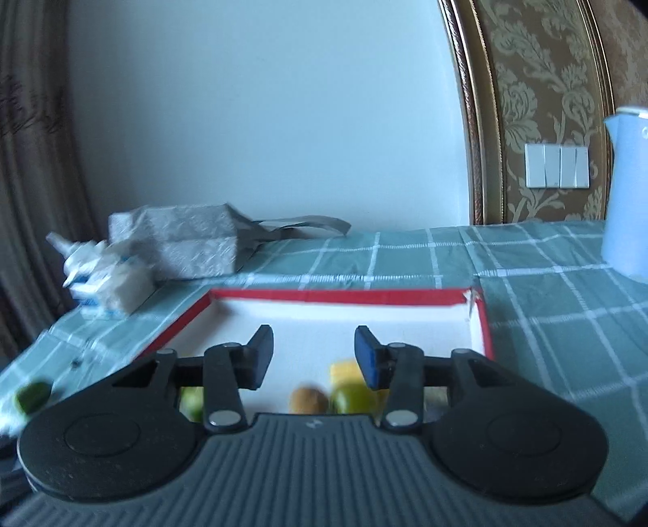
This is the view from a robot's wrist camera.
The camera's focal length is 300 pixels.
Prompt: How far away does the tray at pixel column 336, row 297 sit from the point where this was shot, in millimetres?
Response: Its depth is about 318 millimetres.

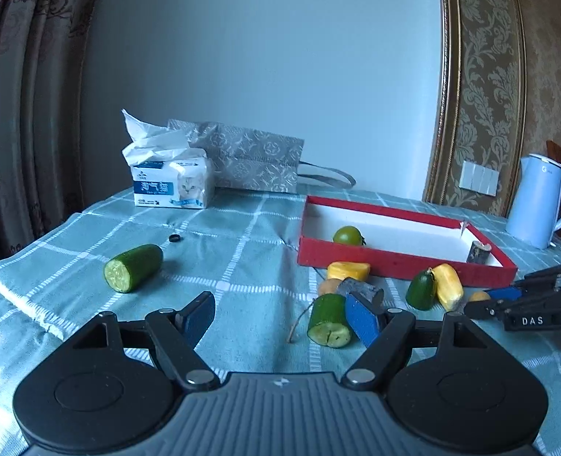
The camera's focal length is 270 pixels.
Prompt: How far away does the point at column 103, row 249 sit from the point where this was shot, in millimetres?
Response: Its depth is about 280 millimetres.

